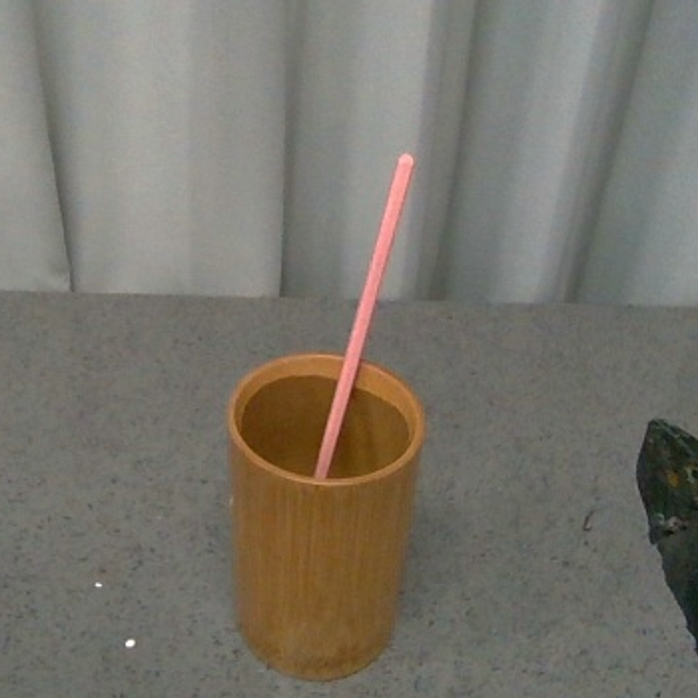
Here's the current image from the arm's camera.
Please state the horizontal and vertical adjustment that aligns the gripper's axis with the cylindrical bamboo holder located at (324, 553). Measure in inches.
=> right by 1.1 inches / down by 7.6 inches
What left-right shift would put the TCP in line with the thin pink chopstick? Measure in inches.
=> right by 2.0 inches
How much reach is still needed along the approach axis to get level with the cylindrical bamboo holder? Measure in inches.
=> 5.7 inches
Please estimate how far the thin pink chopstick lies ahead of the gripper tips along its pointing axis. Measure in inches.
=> 8.7 inches
